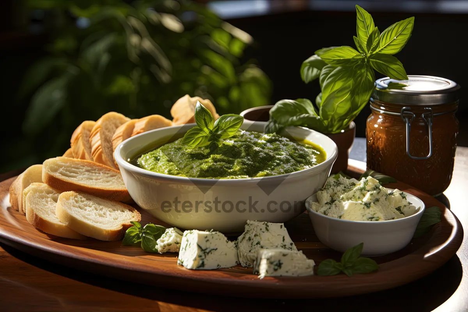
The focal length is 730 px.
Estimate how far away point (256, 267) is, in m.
0.52
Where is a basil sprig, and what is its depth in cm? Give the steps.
Position in the image: (345, 77)
Edge pixels: (268, 132), (412, 18)
Size in the image = √((412 - 268)² + (132 - 18)²) = 184 px
True size ≈ 16.1 cm
Depth = focal length · true size / size in the image = 730 · 16.1 / 184 = 63.9 cm
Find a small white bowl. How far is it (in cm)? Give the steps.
Position in the image: (222, 191)
Edge pixels: (124, 183), (321, 185)
Size in the image = √((321 - 124)² + (185 - 183)²) = 197 px
True size ≈ 15.5 cm
Depth = focal length · true size / size in the image = 730 · 15.5 / 197 = 57.4 cm
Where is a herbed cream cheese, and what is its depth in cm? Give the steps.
Position in the image: (361, 200)
Edge pixels: (317, 196), (415, 208)
Size in the image = √((415 - 317)² + (208 - 196)²) = 99 px
True size ≈ 7.5 cm
Depth = focal length · true size / size in the image = 730 · 7.5 / 99 = 55.3 cm
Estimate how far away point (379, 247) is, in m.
0.54
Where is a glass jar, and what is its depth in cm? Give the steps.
Position in the image: (413, 131)
Edge pixels: (410, 76), (417, 187)
Size in the image = √((417 - 410)² + (187 - 76)²) = 111 px
True size ≈ 10.0 cm
Depth = focal length · true size / size in the image = 730 · 10.0 / 111 = 65.8 cm
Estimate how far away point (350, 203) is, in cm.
54.1
